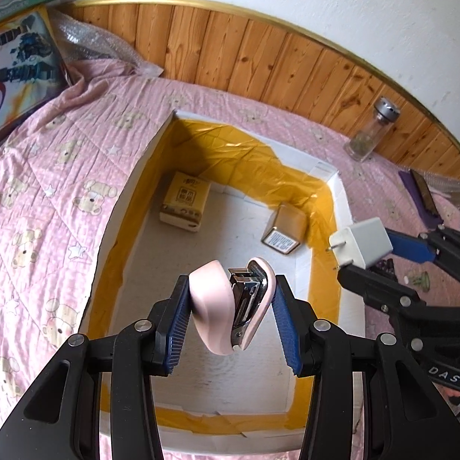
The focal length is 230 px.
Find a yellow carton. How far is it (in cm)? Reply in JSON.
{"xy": [184, 201], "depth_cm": 29.1}
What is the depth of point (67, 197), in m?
0.280
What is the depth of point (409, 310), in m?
0.087
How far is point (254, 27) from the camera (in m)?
0.382
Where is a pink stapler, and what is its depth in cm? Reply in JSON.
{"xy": [212, 310], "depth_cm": 9.9}
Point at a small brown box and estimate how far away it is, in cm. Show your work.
Location: (283, 228)
Edge pixels: (276, 250), (298, 208)
Apparent span = sqrt((298 - 276)^2 + (250 - 208)^2) = 47 px
True span: about 6.6 cm
Distance = focal length * true span / apparent span = 230 * 6.6 / 47 = 32.3 cm
